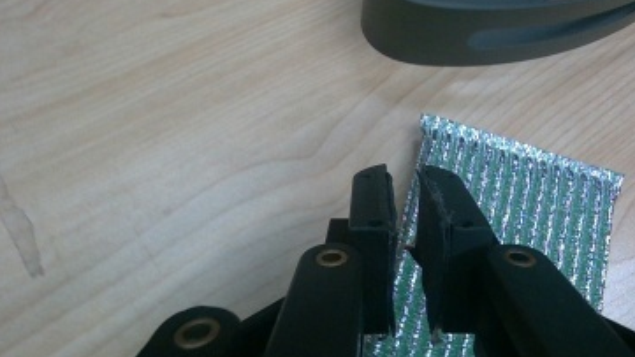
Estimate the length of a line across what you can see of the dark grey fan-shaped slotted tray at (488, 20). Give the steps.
Physical size ~ 15.2 cm
Edge pixels: (361, 21), (634, 21)
Size in pixels = 634 - 361 = 273 px
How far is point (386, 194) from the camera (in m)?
0.095
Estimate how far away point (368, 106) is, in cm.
18.8
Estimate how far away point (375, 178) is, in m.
0.105
